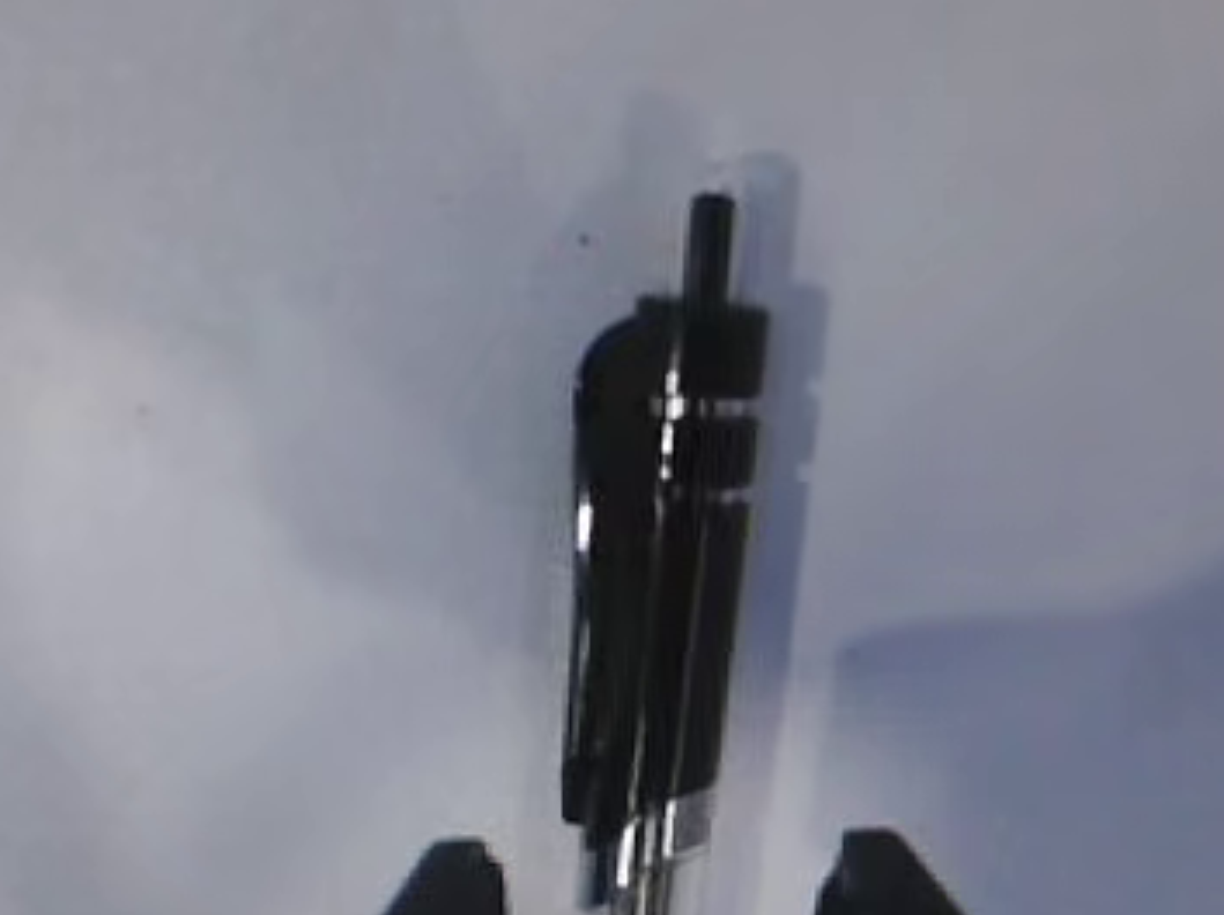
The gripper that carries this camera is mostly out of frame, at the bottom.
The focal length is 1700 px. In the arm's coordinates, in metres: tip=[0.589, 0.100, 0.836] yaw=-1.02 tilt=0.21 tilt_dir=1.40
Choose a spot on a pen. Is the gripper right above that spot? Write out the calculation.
Pen: pixel (657, 802)
Going straight down, the gripper lands at: (684, 745)
Offset right in the picture ≈ -0.003 m
Offset up in the picture ≈ -0.005 m
Picture right, in the arm's axes = (cos(yaw), sin(yaw)) = (cos(-1.02), sin(-1.02)) = (0.523, -0.852)
Picture up, in the arm's axes = (-sin(yaw), cos(yaw)) = (0.852, 0.523)
Move = offset right × picture right + offset up × picture up = -0.003 × (0.523, -0.852) + (-0.005) × (0.852, 0.523) = (-0.006, 0.000) m
Goal = tip + move = (0.589, 0.100) + (-0.006, 0.000) = (0.583, 0.100) m
Distance to move = √((-0.006)² + 0.000²) = 0.006 m
Lined up (within 0.02 m)? 0.006 < 0.02, so yes
